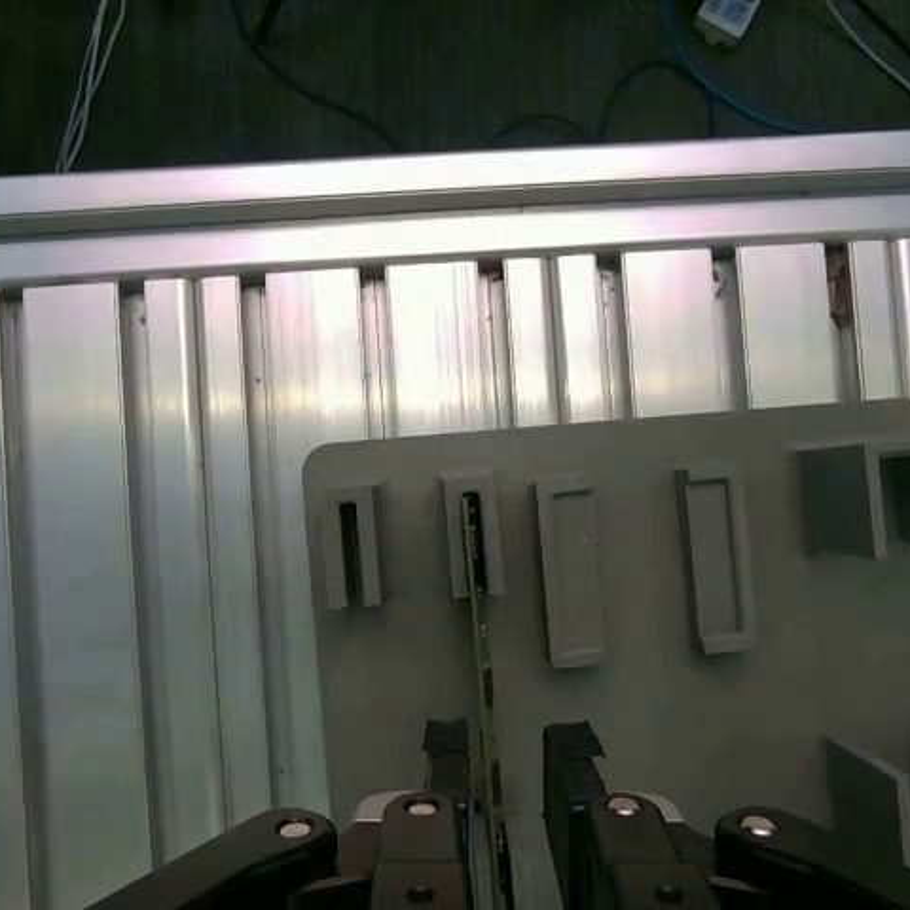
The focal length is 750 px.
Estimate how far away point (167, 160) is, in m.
1.089
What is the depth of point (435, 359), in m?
0.251
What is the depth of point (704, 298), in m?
0.254
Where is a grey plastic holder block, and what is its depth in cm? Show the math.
Pixel: (721, 615)
Endpoints: (707, 465), (727, 652)
Span in pixels = √((727 - 707)² + (652 - 465)²) = 188 px
True span ≈ 5.8 cm
Depth = focal length × true span / span in pixels = 750 × 5.8 / 188 = 23.1 cm
